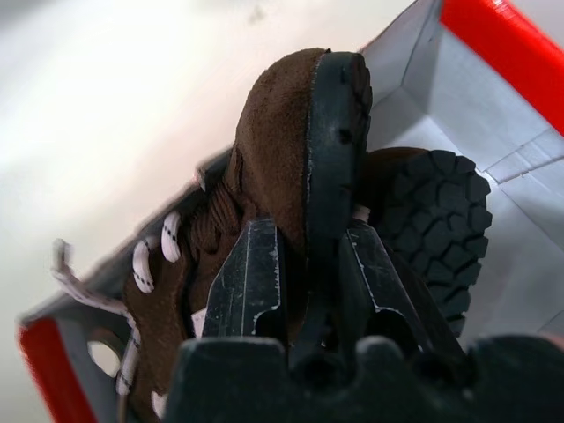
The spot at (305, 345) lies at roughly 93 mm from the camera.
The segment joining the brown suede shoe at pixel (282, 167) and the spot at (124, 367) has a length of 107 mm.
The scene depth at the brown suede shoe at pixel (282, 167) is 87 mm.
Measured point to point, the spot at (231, 265) and the spot at (220, 291) are 7 mm apart.
The distance separating the spot at (305, 345) and the spot at (281, 37) is roughly 173 mm.
The z-distance from the camera to the spot at (512, 102) is 137 mm.
From where the picture was taken, the spot at (172, 290) is about 117 mm away.
